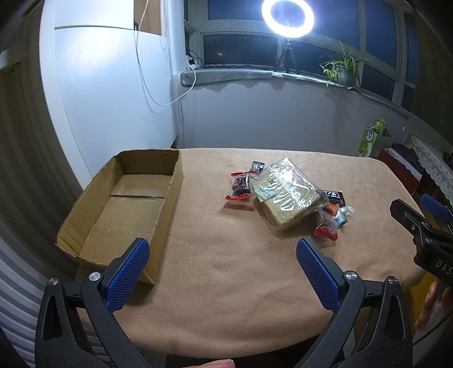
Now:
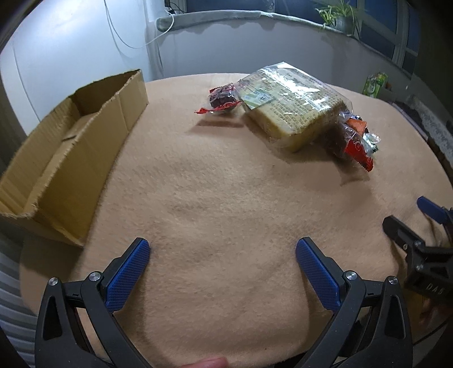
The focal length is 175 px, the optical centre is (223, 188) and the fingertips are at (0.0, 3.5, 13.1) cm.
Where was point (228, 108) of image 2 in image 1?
[245, 198]
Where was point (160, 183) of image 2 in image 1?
[205, 249]
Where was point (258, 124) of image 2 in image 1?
[264, 211]
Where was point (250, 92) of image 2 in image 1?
[260, 186]
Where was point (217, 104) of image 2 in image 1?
[238, 194]
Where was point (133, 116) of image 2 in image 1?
[177, 192]
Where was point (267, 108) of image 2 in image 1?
[270, 202]
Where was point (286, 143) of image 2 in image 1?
[279, 228]
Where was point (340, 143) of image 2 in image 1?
[315, 226]
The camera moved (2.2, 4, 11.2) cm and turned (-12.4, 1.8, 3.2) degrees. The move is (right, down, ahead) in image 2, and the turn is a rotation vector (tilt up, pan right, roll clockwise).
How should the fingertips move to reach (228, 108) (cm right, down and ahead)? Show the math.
In image 1: (245, 198)
Lens distortion: too large to triangulate
Estimated depth ≈ 18.9 cm
Right of the camera ≈ 0.6 cm
Down from the camera ≈ -9.3 cm
From the fingertips = (right, down, depth) − fingertips = (0.6, -9.3, 18.9) − (0.0, 3.5, 13.1) = (0.6, -12.8, 5.8) cm
Between the fingers? no
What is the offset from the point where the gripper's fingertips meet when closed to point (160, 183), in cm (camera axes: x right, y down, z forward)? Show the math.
In image 1: (205, 249)
Lens distortion: small
Without the rotation = (205, 249) rotated by (12.4, -1.8, -3.2) degrees = (203, 210)
Shift in x = 203 − 160 = 43 px
Pixels from centre = 203 − 223 = -20 px
Depth = (focal length × move right − pixels from centre × move ahead) / shift = (175 × 2.2 − (-20) × 11.2) / 43 = (385 − (-224)) / 43 = 609 / 43 = 14.2 cm
Right of the camera ≈ -5.3 cm
Down from the camera ≈ -0.4 cm
From the fingertips = (right, down, depth) − fingertips = (-5.3, -0.4, 14.2) − (0.0, 3.5, 13.1) = (-5.3, -3.9, 1.1) cm
Between the fingers? no
